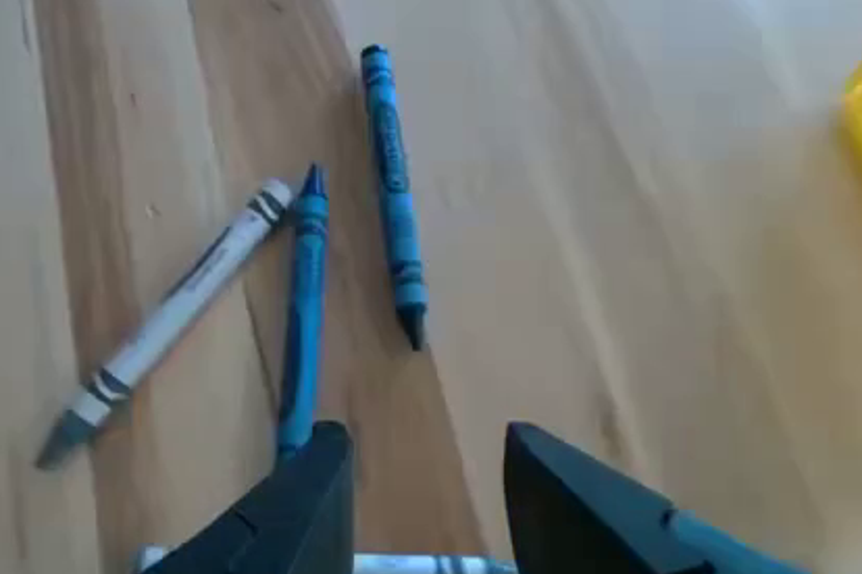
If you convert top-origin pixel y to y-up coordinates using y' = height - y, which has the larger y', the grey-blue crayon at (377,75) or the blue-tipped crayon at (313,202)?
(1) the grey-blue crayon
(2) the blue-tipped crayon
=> 1
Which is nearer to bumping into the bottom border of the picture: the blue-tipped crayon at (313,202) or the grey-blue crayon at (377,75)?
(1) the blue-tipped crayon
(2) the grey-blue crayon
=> 1
